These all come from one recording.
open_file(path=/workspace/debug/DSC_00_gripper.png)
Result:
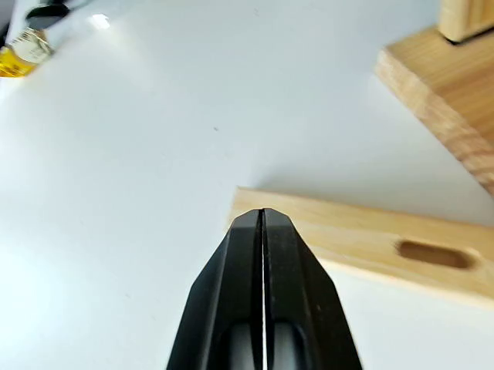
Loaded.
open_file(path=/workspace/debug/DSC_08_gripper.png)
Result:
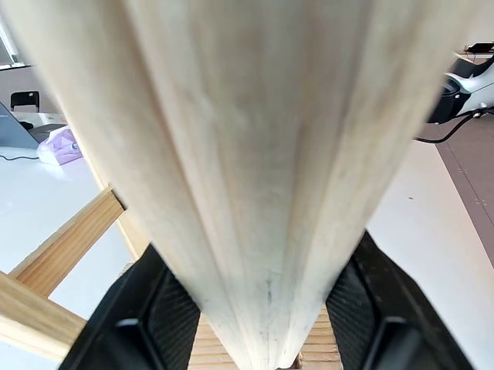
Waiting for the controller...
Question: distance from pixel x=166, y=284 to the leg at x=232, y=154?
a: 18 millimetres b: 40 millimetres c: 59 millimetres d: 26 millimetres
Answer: b

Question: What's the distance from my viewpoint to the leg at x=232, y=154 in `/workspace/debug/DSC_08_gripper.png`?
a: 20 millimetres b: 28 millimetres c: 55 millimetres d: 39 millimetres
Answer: d

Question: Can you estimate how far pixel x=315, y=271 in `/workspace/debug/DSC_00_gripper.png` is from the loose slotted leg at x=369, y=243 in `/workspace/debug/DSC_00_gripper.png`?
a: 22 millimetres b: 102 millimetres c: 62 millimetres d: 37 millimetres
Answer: c

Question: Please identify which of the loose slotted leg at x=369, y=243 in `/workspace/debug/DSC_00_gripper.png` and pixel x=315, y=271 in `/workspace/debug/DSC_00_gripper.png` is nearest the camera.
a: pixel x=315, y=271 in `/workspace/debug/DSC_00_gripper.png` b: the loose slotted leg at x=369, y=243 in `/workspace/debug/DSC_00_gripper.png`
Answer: a

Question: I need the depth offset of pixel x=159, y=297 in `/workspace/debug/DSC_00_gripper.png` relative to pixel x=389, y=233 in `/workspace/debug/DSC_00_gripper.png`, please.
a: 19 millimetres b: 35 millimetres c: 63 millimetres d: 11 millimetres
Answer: b

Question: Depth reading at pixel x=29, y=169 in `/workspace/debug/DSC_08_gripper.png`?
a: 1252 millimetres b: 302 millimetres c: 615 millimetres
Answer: c

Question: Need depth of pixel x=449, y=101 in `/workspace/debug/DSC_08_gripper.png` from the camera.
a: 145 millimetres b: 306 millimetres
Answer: b

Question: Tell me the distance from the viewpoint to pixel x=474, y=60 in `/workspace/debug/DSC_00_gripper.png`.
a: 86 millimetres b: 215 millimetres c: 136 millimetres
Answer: c

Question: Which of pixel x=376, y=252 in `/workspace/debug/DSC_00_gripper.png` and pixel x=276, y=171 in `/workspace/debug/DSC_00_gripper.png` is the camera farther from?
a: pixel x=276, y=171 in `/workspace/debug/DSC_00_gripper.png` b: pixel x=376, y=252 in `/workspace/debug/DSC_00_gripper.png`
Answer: a

